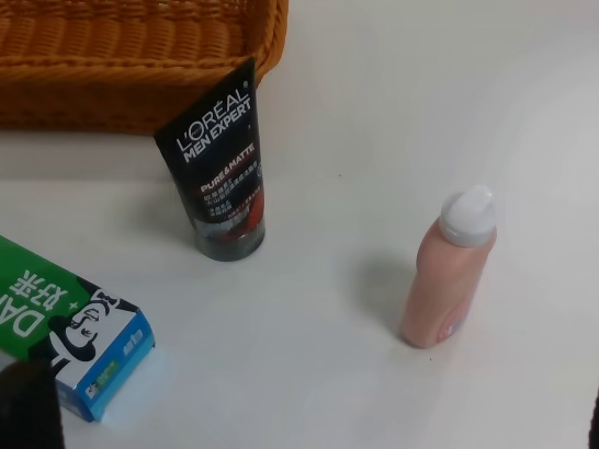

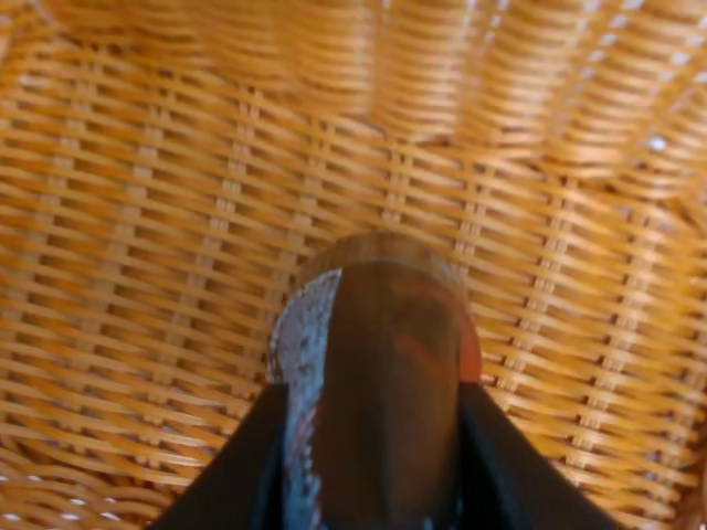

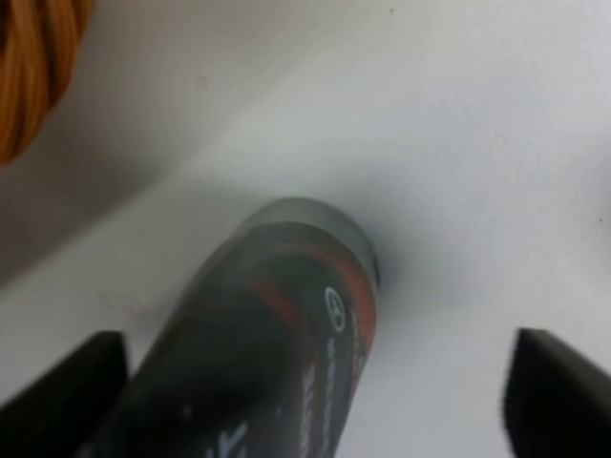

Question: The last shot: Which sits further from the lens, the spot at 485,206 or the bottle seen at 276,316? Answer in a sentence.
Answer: The farther one is the spot at 485,206.

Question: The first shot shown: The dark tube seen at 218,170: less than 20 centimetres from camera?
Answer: no

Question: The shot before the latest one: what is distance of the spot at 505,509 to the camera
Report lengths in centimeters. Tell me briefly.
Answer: Maybe 9.5 centimetres.

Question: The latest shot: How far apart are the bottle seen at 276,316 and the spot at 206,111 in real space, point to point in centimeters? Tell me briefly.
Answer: Roughly 9.2 centimetres in a straight line.

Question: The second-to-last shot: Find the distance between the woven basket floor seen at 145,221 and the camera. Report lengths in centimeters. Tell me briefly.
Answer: Close to 18.2 centimetres.

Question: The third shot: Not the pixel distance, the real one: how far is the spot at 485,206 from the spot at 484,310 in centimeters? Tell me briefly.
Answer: Best guess: 3.2 centimetres.

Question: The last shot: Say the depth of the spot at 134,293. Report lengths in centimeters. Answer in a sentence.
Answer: It's roughly 18.9 centimetres from the lens.

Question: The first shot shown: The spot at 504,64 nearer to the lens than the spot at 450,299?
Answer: no

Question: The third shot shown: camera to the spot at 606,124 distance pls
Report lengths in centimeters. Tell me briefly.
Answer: 15.0 centimetres or so.

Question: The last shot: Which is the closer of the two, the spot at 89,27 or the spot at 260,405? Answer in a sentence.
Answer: That would be the spot at 260,405.

